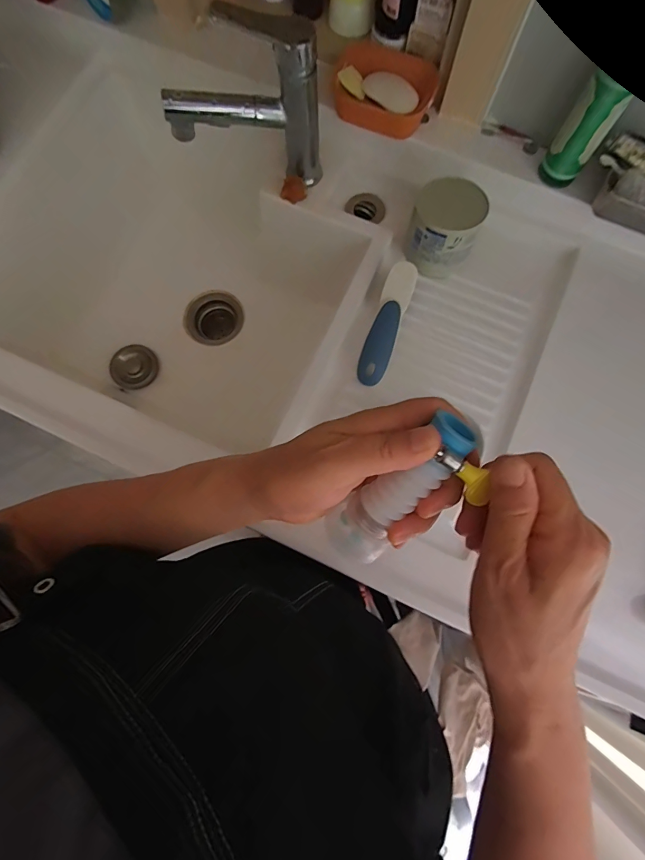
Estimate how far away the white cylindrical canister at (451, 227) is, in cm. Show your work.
Opposite edges: (466, 179), (421, 275)
Actual size across the view ~ 13.9 cm
Size in pixels = sqrt((466 - 421)**2 + (275 - 179)**2) = 106 px
Focal length ~ 400 px
Distance from the camera = focal length * actual size / size in pixels = 400 * 13.9 / 106 = 52.5 cm
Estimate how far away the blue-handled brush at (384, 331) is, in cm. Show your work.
Opposite edges: (408, 261), (365, 385)
Actual size across the view ~ 17.2 cm
Size in pixels = sqrt((408 - 365)**2 + (385 - 261)**2) = 131 px
Distance from the camera = focal length * actual size / size in pixels = 400 * 17.2 / 131 = 52.5 cm
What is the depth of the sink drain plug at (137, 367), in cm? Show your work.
Opposite edges: (108, 367), (160, 367)
Actual size across the view ~ 9.4 cm
Size in pixels = 160 - 108 = 52 px
Distance from the camera = focal length * actual size / size in pixels = 400 * 9.4 / 52 = 72.3 cm
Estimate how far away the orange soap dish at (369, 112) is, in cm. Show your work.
Opposite edges: (335, 68), (432, 102)
Actual size across the view ~ 13.7 cm
Size in pixels = sqrt((432 - 335)**2 + (102 - 68)**2) = 103 px
Distance from the camera = focal length * actual size / size in pixels = 400 * 13.7 / 103 = 53.2 cm
